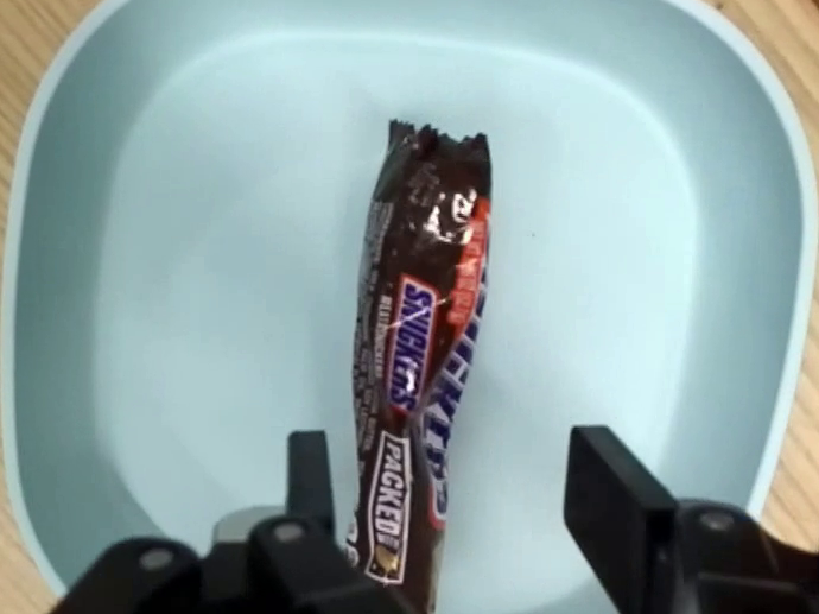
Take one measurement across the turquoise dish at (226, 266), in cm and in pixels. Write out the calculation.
Physical span ≈ 18.4 cm
Opposite edges: (6, 290), (796, 337)
Apparent span = √((796 - 6)² + (337 - 290)²) = 791 px
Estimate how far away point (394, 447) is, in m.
0.201
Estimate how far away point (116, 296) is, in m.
0.235
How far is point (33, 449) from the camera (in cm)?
22.2
